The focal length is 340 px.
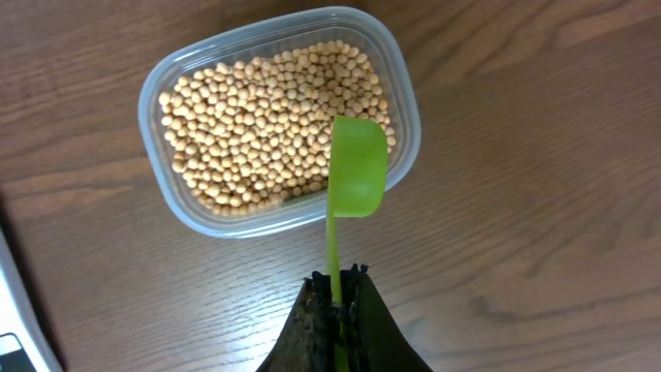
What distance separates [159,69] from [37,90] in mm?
143

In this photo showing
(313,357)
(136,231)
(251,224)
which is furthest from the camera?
(136,231)

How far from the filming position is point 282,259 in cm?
27.7

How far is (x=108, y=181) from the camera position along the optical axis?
264mm

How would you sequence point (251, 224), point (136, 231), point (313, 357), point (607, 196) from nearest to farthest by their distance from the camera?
point (313, 357) → point (251, 224) → point (136, 231) → point (607, 196)

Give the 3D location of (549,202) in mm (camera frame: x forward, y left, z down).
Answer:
(286, -191, 15)

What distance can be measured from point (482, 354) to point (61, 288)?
14.11 inches

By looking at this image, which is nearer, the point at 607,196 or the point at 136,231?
the point at 136,231

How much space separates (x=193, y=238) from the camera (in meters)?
0.271

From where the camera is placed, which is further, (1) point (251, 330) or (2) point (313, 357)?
(1) point (251, 330)

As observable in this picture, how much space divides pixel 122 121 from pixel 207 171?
0.109 m

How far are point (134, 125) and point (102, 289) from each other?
0.136m

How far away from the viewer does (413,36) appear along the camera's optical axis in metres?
0.270

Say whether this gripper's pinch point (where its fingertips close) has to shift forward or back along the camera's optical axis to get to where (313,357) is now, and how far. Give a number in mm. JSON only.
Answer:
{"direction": "back", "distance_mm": 35}

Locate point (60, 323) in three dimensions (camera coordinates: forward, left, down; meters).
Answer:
(0.269, 0.217, 0.113)

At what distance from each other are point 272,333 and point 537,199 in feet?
0.829

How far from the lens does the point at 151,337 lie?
275 millimetres

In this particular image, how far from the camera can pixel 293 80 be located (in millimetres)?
223

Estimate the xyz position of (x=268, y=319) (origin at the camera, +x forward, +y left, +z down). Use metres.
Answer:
(0.280, 0.050, 0.113)

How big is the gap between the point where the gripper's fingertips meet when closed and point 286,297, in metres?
0.196

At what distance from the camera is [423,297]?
0.286 meters

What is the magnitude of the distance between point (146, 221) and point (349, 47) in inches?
8.11

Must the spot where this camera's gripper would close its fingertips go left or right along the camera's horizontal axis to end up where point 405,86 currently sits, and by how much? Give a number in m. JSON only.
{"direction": "right", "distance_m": 0.047}

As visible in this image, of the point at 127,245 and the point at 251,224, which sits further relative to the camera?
the point at 127,245

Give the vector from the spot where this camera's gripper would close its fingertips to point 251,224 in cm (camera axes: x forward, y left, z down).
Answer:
(10.7, 4.5, -1.1)

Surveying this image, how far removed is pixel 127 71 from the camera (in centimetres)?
25.9

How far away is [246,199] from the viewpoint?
8.47 inches
